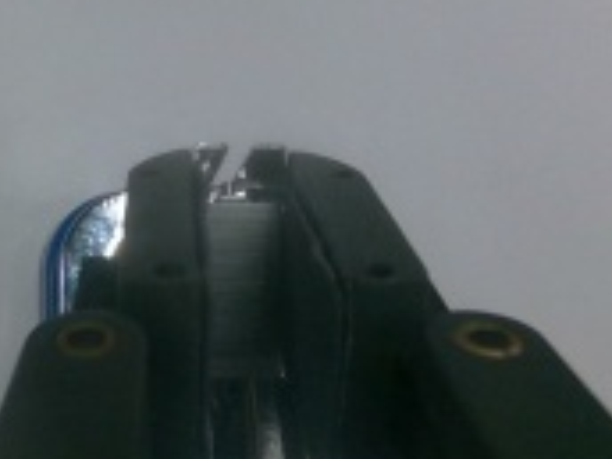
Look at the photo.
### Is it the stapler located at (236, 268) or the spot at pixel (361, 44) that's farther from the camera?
the spot at pixel (361, 44)

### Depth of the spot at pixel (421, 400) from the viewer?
Roughly 7.2 cm from the viewpoint.

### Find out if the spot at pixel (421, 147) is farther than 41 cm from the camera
no

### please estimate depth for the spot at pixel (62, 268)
I'd say 12.8 cm.

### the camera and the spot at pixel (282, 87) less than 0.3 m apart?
yes

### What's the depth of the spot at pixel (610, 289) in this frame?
It's roughly 17.4 cm from the lens.

